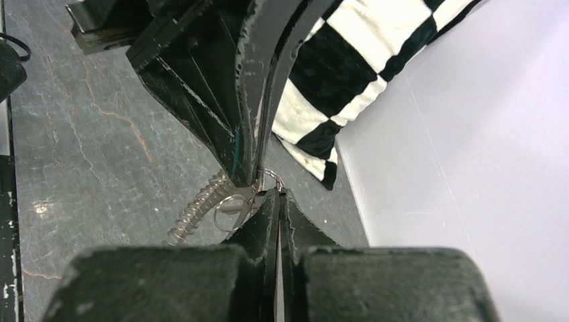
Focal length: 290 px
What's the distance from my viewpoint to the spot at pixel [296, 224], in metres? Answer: I'd estimate 0.097 metres.
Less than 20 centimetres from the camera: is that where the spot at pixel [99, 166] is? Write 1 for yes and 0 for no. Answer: 0
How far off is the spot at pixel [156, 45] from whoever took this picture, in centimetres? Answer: I'd estimate 11.4 centimetres.
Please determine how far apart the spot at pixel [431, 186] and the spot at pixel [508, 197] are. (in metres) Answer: roughly 0.151 metres
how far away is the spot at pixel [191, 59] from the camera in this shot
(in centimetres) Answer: I'd say 12.7 centimetres.
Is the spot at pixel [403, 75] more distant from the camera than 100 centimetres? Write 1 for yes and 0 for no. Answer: 0
